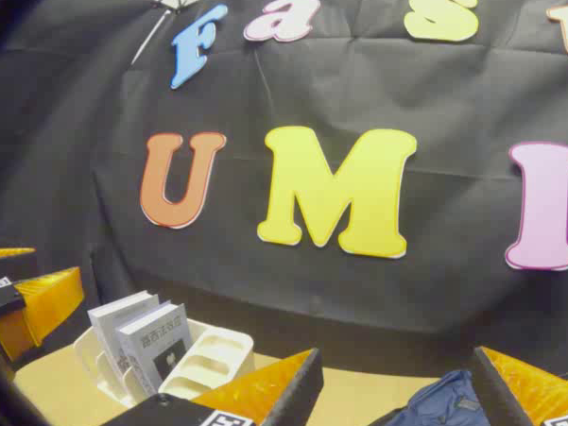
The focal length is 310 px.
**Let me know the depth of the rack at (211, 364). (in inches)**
16.5 inches.

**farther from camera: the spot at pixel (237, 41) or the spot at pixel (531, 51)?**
The spot at pixel (237, 41).

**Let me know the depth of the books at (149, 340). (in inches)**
16.2 inches.

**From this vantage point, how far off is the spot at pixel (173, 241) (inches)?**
31.6 inches.

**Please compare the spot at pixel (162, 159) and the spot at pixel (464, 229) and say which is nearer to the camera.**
The spot at pixel (464, 229).

